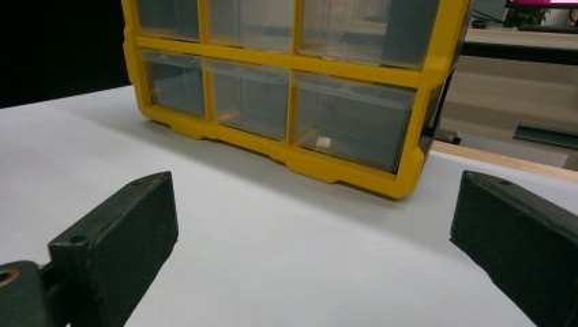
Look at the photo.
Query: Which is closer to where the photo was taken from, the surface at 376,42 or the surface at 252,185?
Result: The surface at 376,42.
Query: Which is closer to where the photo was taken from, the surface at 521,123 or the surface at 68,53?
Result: The surface at 68,53.
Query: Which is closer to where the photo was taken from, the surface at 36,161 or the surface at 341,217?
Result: The surface at 341,217.
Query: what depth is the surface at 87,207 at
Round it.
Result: ~25 cm.
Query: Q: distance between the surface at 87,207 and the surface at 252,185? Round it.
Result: ~14 cm.
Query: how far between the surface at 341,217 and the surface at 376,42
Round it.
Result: ~15 cm.
